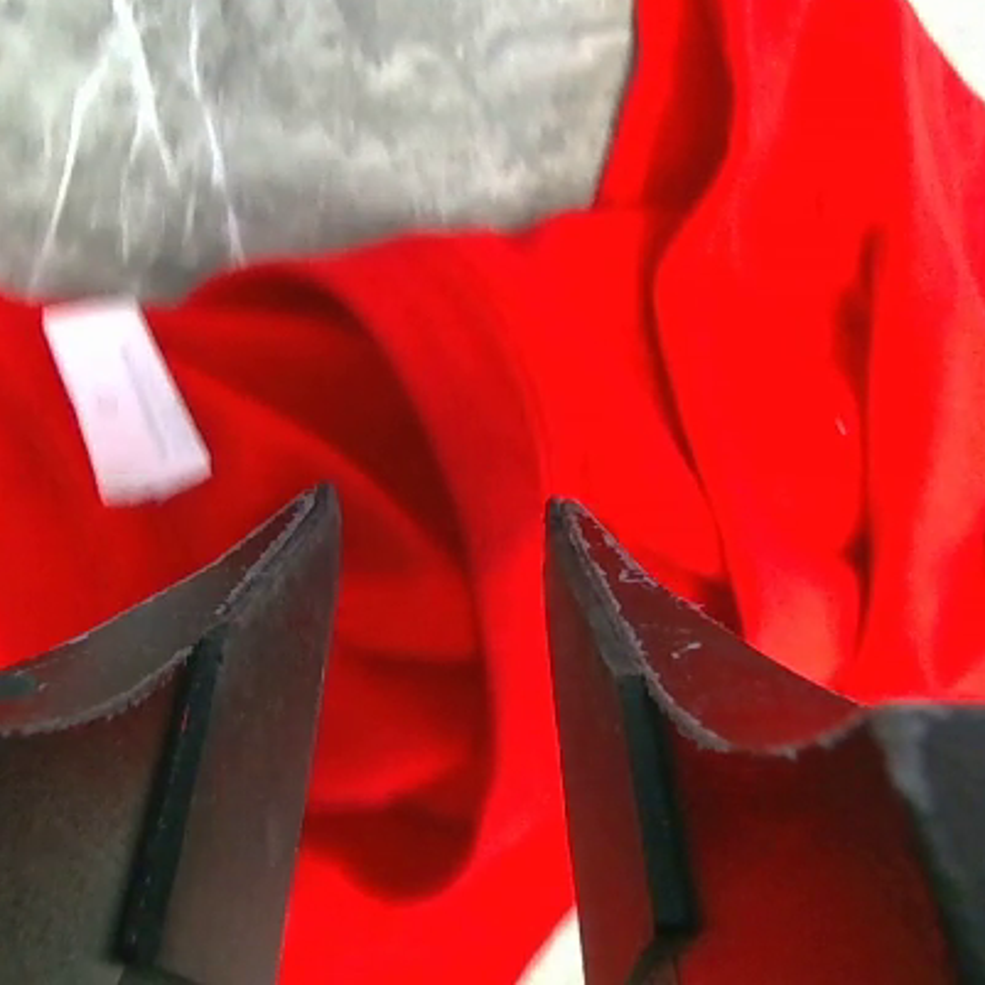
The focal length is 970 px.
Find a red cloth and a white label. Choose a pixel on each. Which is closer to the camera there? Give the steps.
Red cloth: at (833, 352), depth ≈ 21.3 cm
White label: at (141, 433), depth ≈ 13.0 cm
Comparison: 13.0 < 21.3
Closer: white label
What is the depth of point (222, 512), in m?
0.143
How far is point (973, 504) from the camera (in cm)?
22.3
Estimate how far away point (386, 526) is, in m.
0.156
